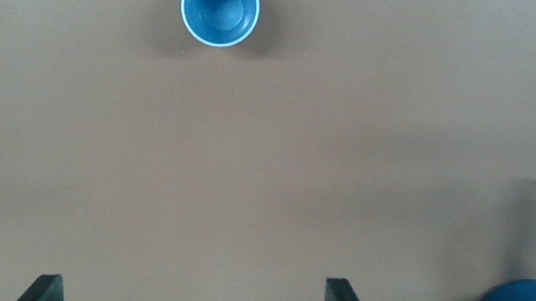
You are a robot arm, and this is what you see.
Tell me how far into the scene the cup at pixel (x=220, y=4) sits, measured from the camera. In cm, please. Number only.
54.3
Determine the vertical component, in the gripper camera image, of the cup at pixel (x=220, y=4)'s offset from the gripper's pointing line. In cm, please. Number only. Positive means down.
-16.3
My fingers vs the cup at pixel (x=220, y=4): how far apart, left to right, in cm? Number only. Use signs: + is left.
-0.6
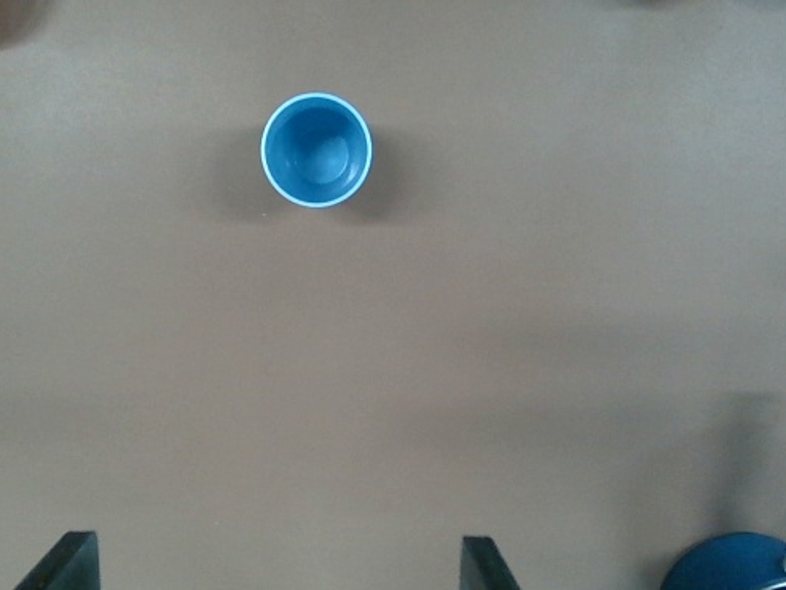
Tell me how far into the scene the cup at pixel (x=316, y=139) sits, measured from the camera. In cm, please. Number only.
52.9
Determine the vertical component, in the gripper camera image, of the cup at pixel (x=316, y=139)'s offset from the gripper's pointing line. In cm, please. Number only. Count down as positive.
-17.6
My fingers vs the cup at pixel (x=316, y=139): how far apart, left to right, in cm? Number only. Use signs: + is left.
-0.6
